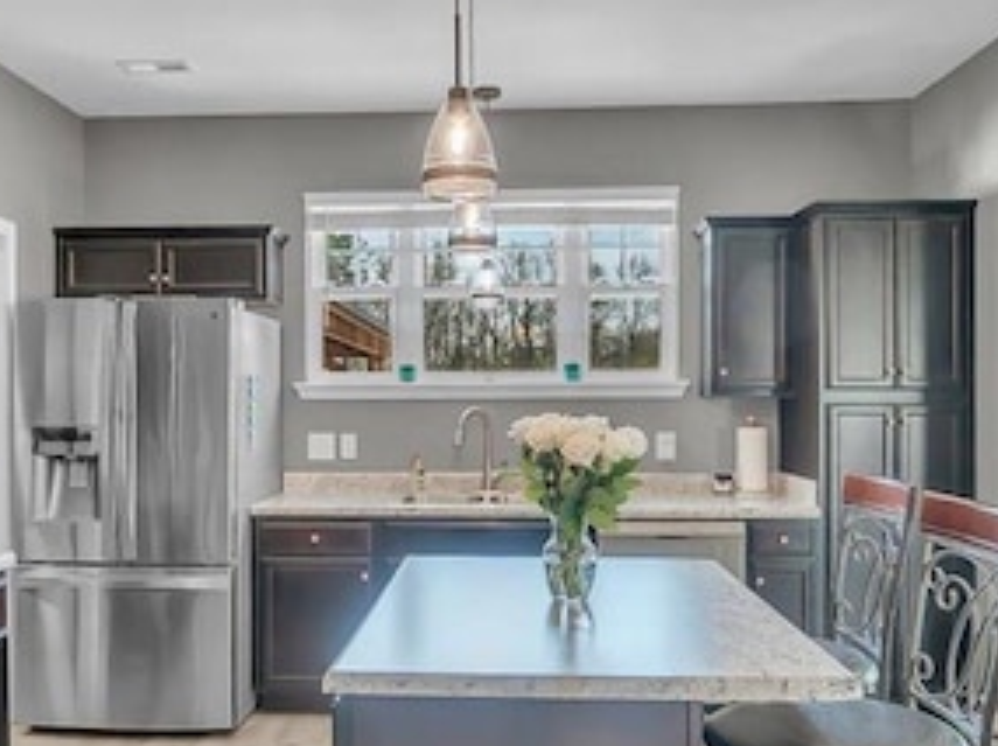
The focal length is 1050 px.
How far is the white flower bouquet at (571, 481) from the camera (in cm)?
223.4
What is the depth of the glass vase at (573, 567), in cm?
231.4
